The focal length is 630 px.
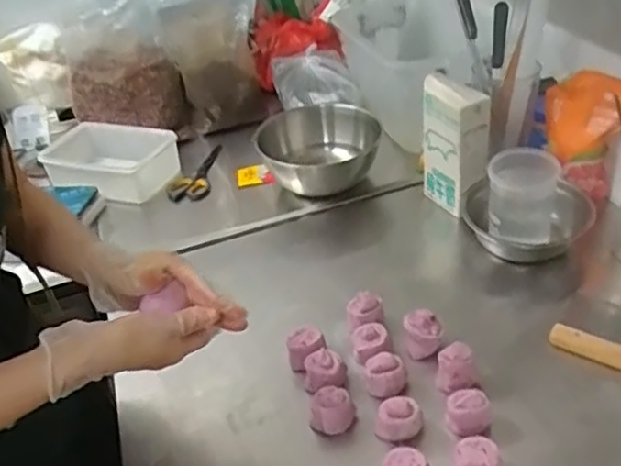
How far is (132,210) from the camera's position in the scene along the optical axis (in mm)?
1193

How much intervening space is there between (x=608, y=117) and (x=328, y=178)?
1.459 ft

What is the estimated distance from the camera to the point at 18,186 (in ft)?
2.283

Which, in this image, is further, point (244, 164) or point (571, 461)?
point (244, 164)

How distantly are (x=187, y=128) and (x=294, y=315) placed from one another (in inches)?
21.04

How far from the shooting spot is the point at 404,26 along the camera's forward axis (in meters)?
1.311

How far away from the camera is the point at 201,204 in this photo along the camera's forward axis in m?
1.195

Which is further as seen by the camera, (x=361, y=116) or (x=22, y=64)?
(x=22, y=64)

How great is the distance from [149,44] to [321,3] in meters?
0.413

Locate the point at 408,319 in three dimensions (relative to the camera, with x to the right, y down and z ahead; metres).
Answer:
(0.124, 0.110, 0.799)

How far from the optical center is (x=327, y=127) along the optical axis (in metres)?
1.128

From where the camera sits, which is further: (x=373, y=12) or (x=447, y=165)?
(x=373, y=12)

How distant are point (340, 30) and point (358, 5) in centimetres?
9.8

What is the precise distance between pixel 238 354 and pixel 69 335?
34.6 cm

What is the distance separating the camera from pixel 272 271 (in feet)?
3.368

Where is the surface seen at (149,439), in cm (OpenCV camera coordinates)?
(-19.0, 24.5, 76.2)

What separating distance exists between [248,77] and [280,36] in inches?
5.66

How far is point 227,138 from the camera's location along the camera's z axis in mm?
1347

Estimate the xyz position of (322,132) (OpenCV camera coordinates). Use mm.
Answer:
(22, -182, 1147)

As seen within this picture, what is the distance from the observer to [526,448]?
2.293ft

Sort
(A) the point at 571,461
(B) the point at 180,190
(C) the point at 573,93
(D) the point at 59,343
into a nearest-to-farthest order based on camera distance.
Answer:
1. (D) the point at 59,343
2. (A) the point at 571,461
3. (C) the point at 573,93
4. (B) the point at 180,190

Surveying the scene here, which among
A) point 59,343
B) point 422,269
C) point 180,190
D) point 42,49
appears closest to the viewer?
point 59,343

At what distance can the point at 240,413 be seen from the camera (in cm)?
79.7
